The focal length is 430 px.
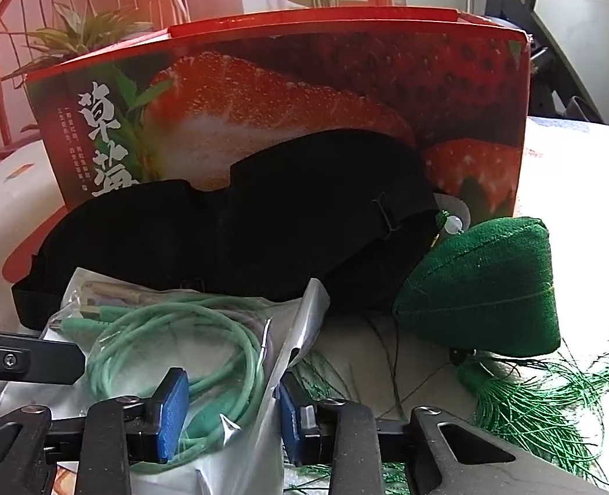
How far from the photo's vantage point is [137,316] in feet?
0.551

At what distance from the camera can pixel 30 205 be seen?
0.366m

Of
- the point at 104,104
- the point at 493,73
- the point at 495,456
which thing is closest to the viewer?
the point at 495,456

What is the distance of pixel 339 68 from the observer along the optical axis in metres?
0.201

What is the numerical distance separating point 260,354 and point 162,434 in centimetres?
6.9

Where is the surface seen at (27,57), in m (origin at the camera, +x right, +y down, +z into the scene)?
(-0.514, -0.386, 0.653)

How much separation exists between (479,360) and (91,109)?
0.257 meters

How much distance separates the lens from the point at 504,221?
0.164m

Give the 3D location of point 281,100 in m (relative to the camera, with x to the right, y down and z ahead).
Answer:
(-0.010, -0.076, 0.216)

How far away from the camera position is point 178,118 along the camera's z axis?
0.233 metres

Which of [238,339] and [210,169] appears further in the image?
[210,169]

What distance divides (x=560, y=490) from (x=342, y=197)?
0.541 ft

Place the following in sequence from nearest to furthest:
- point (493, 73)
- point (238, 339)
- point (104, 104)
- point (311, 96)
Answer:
point (238, 339)
point (493, 73)
point (311, 96)
point (104, 104)

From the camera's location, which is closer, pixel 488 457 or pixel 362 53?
pixel 488 457

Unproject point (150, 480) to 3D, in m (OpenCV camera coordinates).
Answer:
(-0.047, 0.074, 0.116)

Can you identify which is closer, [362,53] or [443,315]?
[443,315]

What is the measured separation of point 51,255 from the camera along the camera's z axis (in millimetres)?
231

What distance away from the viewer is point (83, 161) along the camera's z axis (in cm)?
26.3

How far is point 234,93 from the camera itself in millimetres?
218

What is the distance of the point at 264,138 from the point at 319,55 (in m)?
0.056

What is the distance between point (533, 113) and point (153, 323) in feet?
3.463

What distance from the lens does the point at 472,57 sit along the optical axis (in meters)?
0.182

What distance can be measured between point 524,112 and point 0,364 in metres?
0.253
